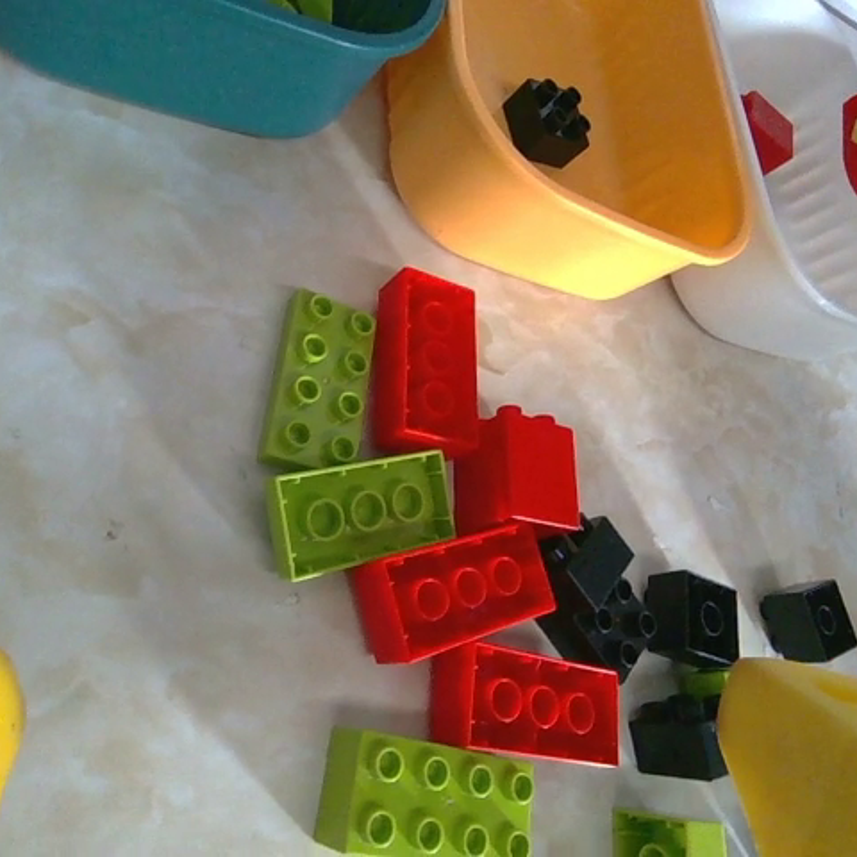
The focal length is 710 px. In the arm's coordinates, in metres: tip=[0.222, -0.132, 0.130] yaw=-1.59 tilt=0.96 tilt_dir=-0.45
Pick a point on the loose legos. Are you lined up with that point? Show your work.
Loose legos: at (456, 599)
Going straight down, the gripper lands at: (141, 701)
Offset right in the image ≈ 0.088 m
Offset up in the image ≈ 0.032 m
Image right, in the arm's axes = (cos(yaw), sin(yaw)) = (cos(-1.59), sin(-1.59)) = (-0.019, -1.000)
Image up, in the arm's axes = (-sin(yaw), cos(yaw)) = (1.000, -0.019)
Move = offset right × image right + offset up × image up = 0.088 × (-0.019, -1.000) + 0.032 × (1.000, -0.019) = (0.030, -0.089) m
New position = tip + move = (0.222, -0.132) + (0.030, -0.089) = (0.252, -0.221) m
Length of the move = √(0.030² + (-0.089)²) = 0.094 m
Lined up (within 0.02 m)? 0.094 ≥ 0.02, so no
